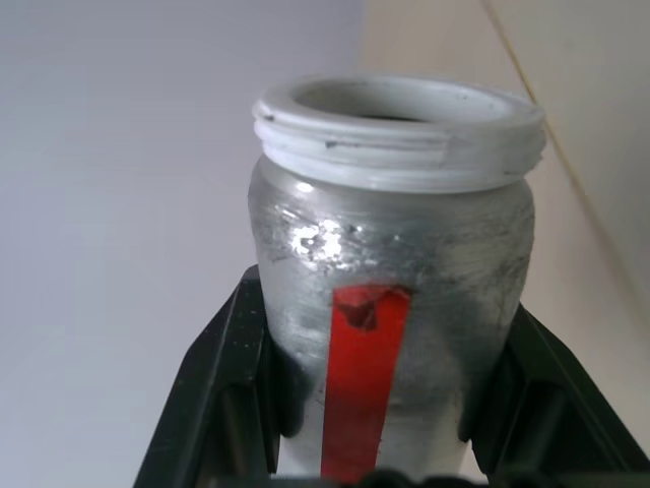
Could you estimate how far the jar at pixel (391, 285) is from the camera (cm)? ~5.4 cm
Give me the range from the camera to the surface at (240, 319). [cm] ~6.8 cm
Distance between the surface at (240, 319) and the jar at pixel (391, 285) please
[cm] ~2.8 cm
What's the distance to the surface at (433, 389) from the camera position (cm)? ~6.1 cm
